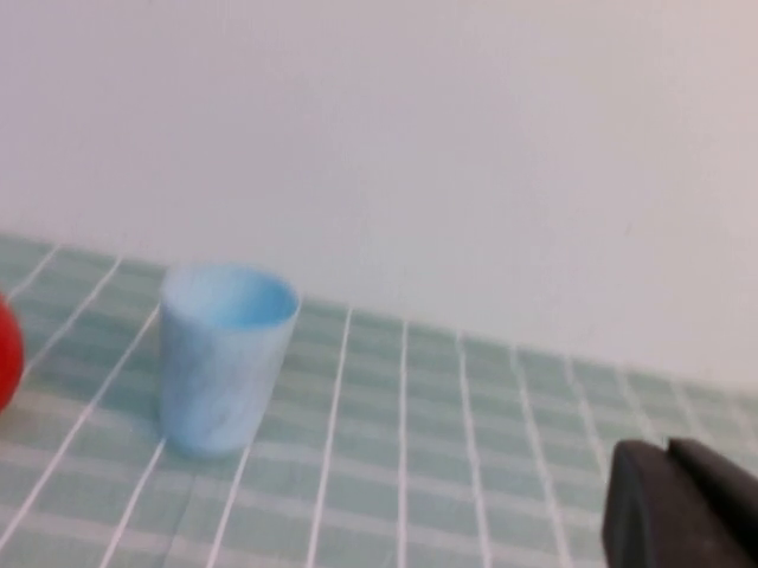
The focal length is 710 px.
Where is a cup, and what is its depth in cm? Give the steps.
Position in the image: (227, 314)
Edges: (229, 265), (229, 451)
Apparent span = 451 − 265 = 186 px
Real span ≈ 10.7 cm
Depth = focal length × real span ÷ apparent span = 710 × 10.7 ÷ 186 = 40.8 cm
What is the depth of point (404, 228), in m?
0.561
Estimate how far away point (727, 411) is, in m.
0.572
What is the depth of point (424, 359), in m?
0.541
